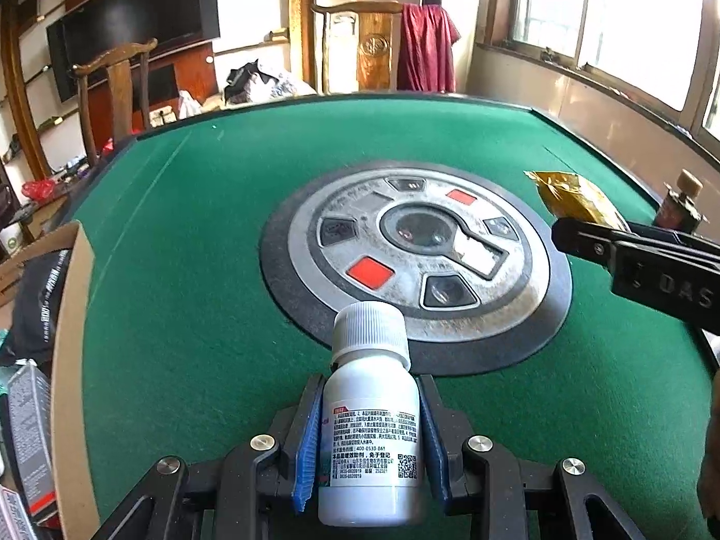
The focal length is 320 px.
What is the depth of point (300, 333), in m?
0.167
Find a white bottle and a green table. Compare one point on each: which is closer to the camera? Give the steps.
White bottle: at (373, 426), depth: about 8.8 cm
Green table: at (177, 292), depth: about 18.4 cm
Comparison: 8.8 < 18.4
Closer: white bottle
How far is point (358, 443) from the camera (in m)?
0.085
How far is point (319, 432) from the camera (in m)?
0.098
